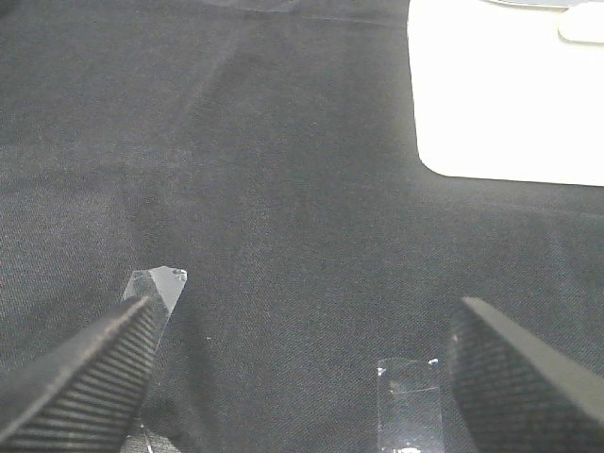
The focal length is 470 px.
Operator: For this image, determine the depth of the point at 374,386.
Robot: 14.1 in
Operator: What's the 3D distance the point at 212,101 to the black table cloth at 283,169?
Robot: 5.6 in
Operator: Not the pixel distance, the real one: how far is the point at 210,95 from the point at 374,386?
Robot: 15.3 in
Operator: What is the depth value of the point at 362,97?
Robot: 22.7 in
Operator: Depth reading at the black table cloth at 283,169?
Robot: 19.7 in
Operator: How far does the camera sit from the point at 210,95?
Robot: 22.7 in
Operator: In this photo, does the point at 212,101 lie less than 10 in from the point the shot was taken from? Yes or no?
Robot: No
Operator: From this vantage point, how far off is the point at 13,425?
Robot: 2.6 in
